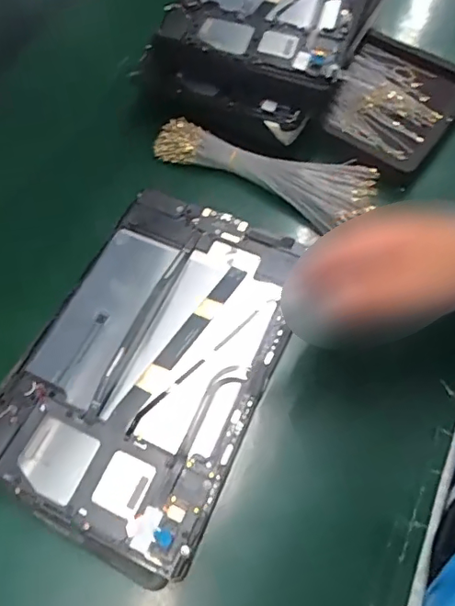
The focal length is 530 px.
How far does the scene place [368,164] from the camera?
45.6 centimetres

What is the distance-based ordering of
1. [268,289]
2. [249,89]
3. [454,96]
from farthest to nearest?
[454,96] > [249,89] > [268,289]

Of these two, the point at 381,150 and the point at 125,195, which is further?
the point at 125,195

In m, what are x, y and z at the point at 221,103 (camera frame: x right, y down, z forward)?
(-0.005, -0.167, 0.440)

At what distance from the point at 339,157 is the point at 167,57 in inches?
6.61

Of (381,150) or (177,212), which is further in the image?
(381,150)

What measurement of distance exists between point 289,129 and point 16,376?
0.926ft

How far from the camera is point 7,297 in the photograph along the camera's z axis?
0.579 meters

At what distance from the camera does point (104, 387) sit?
1.099ft

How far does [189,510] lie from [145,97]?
13.57 inches

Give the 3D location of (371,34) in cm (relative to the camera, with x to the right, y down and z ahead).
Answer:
(14.1, -26.4, 52.0)

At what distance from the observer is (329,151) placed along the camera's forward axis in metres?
0.460

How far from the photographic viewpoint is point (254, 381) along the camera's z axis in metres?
0.356

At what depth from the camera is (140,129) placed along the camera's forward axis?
1.641 ft

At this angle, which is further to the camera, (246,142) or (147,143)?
(147,143)

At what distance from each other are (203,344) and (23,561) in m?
0.190

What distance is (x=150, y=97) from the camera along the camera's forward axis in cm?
46.7

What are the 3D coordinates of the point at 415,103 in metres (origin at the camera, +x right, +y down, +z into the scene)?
(0.172, -0.184, 0.492)

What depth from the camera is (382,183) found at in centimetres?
45.4

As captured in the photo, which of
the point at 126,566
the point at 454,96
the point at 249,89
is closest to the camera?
the point at 126,566

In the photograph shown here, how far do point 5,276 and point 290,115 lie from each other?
347mm

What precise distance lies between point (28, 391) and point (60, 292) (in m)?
0.280

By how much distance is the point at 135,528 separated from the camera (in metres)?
0.304
